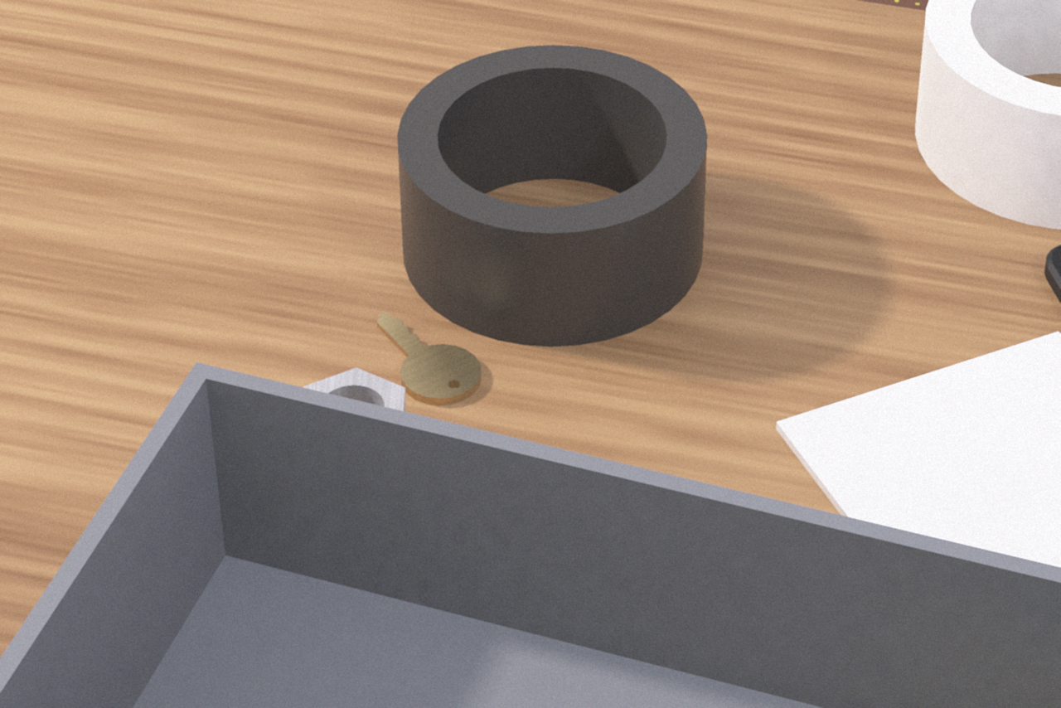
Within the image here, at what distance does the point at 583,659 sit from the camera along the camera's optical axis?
86.8 centimetres

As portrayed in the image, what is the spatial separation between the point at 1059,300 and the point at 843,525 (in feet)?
0.699

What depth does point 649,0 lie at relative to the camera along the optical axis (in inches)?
44.30

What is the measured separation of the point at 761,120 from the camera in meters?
1.068

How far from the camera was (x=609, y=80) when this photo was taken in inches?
39.71

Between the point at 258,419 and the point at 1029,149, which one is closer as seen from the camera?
the point at 258,419

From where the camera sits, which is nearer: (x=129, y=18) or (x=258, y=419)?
(x=258, y=419)

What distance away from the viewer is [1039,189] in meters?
1.011

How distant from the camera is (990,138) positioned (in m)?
1.009

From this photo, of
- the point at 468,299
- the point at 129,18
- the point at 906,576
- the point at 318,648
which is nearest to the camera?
the point at 906,576

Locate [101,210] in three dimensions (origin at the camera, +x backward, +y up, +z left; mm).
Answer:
(-1033, 50, 149)

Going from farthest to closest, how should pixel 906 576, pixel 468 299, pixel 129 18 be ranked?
pixel 129 18
pixel 468 299
pixel 906 576

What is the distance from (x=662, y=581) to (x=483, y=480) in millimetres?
58

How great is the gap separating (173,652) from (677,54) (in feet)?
1.119

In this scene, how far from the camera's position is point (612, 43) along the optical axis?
110.4 centimetres

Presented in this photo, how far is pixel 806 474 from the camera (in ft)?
3.052

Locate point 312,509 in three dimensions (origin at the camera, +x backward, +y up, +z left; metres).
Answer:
(-0.875, -0.046, 0.064)

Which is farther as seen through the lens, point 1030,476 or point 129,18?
point 129,18

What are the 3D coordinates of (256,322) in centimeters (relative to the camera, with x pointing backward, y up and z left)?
(-98.7, 1.0, 9.1)

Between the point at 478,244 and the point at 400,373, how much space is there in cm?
4.9

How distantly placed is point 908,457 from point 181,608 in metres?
0.232

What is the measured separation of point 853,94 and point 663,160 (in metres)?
0.133

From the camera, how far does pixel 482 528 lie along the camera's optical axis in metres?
0.854
